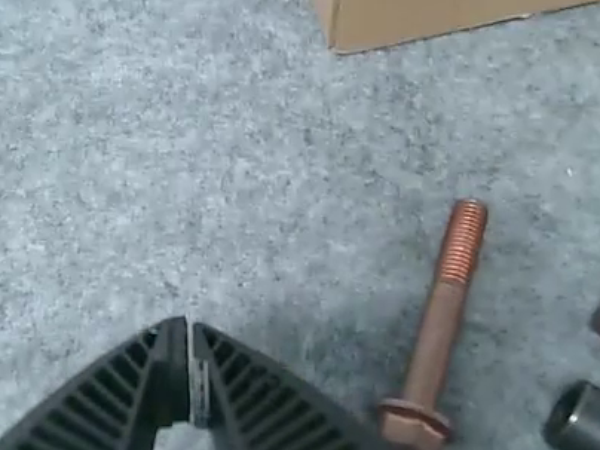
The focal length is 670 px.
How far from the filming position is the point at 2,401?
0.170 m

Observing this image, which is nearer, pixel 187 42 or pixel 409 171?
pixel 409 171

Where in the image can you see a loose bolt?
(437, 323)

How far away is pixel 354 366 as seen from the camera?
17.9 cm

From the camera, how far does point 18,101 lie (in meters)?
0.213

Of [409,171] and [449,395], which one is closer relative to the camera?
[449,395]

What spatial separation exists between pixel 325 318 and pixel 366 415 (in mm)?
27

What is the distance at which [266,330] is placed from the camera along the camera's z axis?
18.2 centimetres

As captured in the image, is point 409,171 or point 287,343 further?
point 409,171

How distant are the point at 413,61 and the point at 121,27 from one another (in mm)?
101

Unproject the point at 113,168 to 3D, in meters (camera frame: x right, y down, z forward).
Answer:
(-0.058, -0.018, 0.203)

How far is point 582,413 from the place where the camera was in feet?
0.526

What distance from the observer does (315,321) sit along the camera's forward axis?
0.184 meters

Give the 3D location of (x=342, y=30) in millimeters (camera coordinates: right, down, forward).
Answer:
(13, -62, 215)

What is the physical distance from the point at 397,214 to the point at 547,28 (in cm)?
9.0

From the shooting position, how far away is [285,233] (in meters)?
0.196

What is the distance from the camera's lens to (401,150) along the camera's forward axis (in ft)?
0.690

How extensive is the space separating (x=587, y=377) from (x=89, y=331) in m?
0.131
